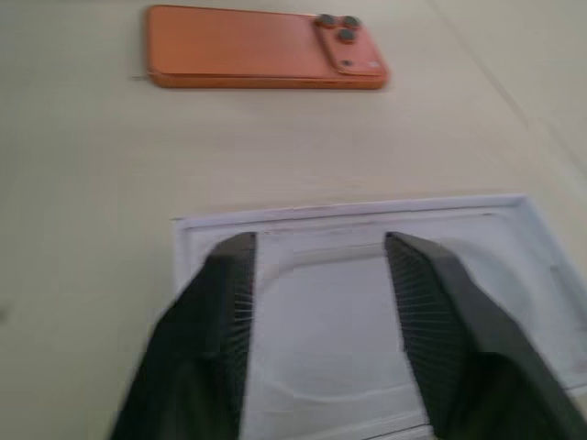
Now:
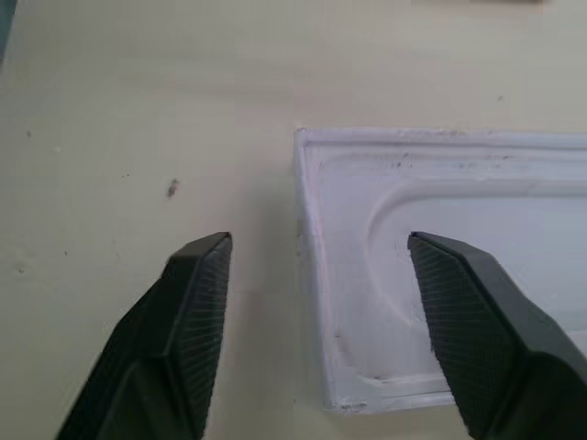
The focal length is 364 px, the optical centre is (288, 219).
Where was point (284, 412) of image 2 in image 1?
out of view
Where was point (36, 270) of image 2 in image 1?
out of view
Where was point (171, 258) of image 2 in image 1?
on the gripper
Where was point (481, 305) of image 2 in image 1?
on the gripper
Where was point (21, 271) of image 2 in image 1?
out of view
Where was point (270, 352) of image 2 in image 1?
out of view
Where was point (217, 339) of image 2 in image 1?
on the gripper
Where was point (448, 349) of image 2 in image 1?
on the gripper
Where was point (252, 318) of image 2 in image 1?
out of view
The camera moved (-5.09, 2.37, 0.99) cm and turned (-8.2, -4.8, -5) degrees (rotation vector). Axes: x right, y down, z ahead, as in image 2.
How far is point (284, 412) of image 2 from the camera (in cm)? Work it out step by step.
In image 1: out of view, so can't triangulate
Estimated depth ≈ 9.8 cm
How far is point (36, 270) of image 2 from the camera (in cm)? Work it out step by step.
In image 1: out of view, so can't triangulate
Estimated depth ≈ 11.5 cm
